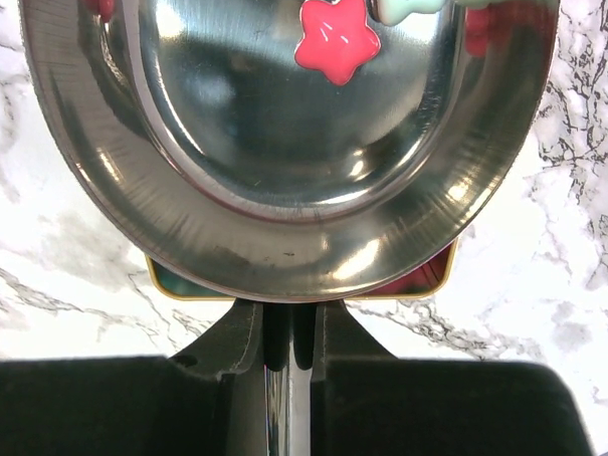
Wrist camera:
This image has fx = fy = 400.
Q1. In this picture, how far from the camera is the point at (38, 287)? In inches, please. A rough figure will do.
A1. ~8 inches

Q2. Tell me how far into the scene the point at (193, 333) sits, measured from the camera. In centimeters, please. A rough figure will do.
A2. ~23 centimeters

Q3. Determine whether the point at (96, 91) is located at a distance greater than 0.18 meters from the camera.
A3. No

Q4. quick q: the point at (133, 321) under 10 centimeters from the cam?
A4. No

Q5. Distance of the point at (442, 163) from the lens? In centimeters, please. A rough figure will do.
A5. ~13 centimeters

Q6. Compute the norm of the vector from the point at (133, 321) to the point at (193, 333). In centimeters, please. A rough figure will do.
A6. ~3 centimeters

